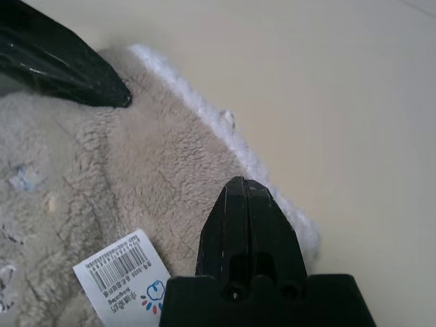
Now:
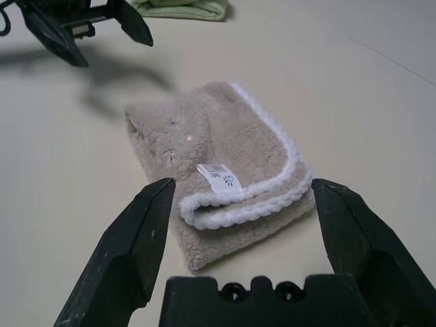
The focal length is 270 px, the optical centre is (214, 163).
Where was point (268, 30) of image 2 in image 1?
out of view
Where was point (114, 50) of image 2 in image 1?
out of view
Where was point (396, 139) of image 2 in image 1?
[404, 99]
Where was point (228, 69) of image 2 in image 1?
[142, 15]
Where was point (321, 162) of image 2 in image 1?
[312, 162]
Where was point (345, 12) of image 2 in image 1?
out of view
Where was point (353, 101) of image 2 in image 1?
[334, 46]
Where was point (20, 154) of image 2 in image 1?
out of view
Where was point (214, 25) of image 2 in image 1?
out of view
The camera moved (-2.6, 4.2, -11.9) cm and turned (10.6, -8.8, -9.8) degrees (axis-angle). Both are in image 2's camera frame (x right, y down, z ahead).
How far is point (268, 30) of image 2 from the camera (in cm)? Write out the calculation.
Same point in image 1: out of view, so can't triangulate
Estimated depth ≈ 48.2 cm
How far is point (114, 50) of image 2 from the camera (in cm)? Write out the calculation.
Same point in image 1: out of view, so can't triangulate
Estimated depth ≈ 38.5 cm
